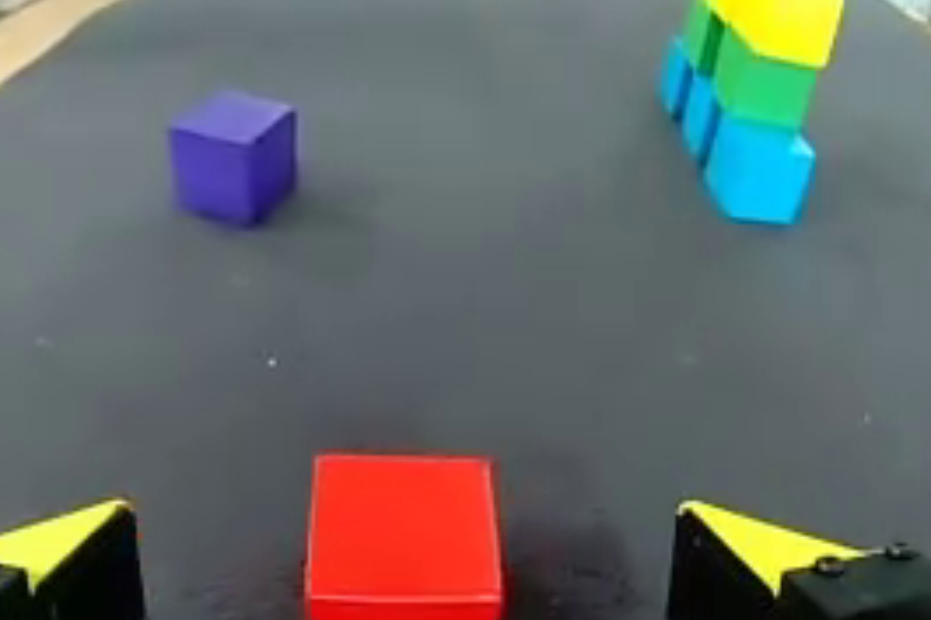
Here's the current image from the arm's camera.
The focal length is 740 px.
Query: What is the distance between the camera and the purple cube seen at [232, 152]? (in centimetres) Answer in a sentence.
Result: From the viewpoint of this photo, the purple cube seen at [232, 152] is 21.5cm away.
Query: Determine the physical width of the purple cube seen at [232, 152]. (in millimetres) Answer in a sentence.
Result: From the image, the width of the purple cube seen at [232, 152] is estimated at 40mm.
